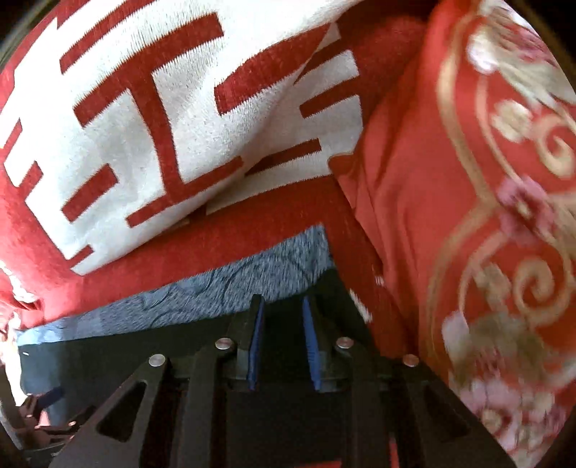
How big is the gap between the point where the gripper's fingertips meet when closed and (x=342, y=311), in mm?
34

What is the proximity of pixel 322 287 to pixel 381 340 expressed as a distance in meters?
0.05

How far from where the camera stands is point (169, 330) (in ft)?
0.47

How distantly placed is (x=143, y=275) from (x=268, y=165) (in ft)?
0.50

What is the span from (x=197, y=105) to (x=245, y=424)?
17.9 cm

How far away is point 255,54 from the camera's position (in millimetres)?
75

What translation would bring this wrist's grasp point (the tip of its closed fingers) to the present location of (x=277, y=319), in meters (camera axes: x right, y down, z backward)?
(-0.005, 0.010, -0.001)

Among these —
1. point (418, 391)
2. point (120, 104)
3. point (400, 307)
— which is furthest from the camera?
point (400, 307)

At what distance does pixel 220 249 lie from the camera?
17.3 centimetres

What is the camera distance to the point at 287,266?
0.14m

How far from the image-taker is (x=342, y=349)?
0.242ft

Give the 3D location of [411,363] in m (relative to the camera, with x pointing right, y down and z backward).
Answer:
(0.047, 0.044, -0.062)

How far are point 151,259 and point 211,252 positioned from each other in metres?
0.06

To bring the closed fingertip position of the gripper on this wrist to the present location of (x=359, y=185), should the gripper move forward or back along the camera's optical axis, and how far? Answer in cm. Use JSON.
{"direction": "forward", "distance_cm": 3.0}

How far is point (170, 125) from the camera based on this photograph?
0.326ft

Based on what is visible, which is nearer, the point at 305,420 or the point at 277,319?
the point at 305,420

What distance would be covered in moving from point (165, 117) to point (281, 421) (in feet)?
0.60

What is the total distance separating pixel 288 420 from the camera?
3.74 inches

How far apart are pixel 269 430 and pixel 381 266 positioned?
0.422 ft

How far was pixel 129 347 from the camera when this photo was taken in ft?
0.47

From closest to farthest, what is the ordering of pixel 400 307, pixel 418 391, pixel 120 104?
pixel 418 391 < pixel 120 104 < pixel 400 307

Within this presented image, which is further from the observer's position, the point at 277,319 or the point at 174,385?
the point at 277,319

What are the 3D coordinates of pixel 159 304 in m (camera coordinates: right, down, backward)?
(-0.100, 0.049, -0.154)

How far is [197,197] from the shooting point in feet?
0.48

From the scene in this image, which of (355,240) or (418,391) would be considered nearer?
(418,391)

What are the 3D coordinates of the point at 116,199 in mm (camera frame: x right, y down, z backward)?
(-120, -32, -123)

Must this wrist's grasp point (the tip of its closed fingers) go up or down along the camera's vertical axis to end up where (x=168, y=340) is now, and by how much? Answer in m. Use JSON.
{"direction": "down", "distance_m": 0.036}
